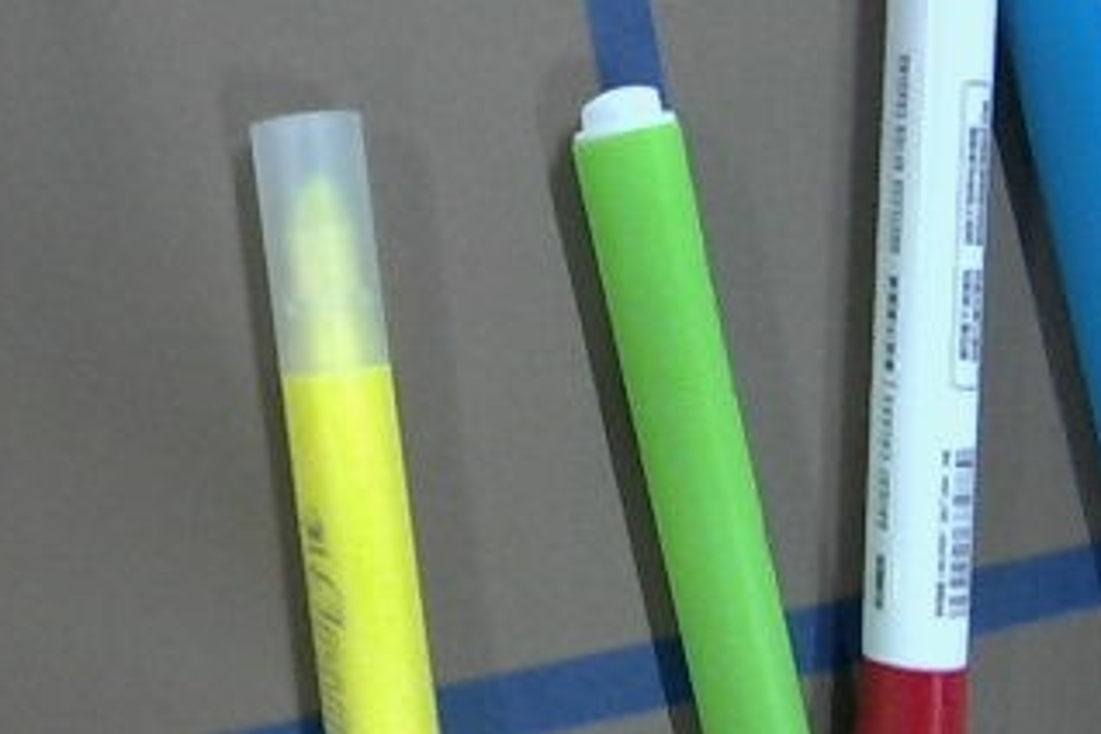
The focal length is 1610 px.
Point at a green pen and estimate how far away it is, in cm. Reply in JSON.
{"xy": [628, 150], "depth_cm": 22.4}
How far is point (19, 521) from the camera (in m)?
0.220
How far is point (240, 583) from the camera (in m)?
0.225
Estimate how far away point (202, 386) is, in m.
0.225
